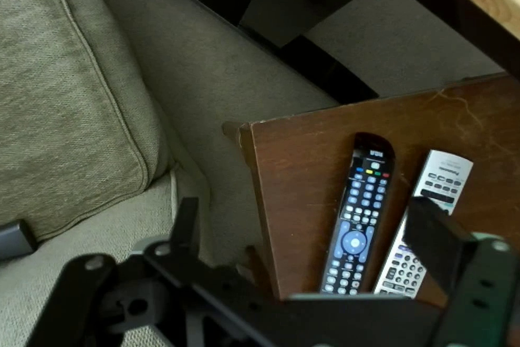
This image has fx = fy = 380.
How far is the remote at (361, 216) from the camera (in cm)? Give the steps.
Real size ≈ 4.5 cm
Endpoints: (338, 211), (379, 221)
Size in the image = √((379 - 338)² + (221 - 211)²) = 42 px
Distance from the camera = focal length · real size / size in the image = 380 · 4.5 / 42 = 40.7 cm
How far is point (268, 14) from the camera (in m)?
0.665
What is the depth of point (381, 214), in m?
0.417
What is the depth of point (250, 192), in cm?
105.1
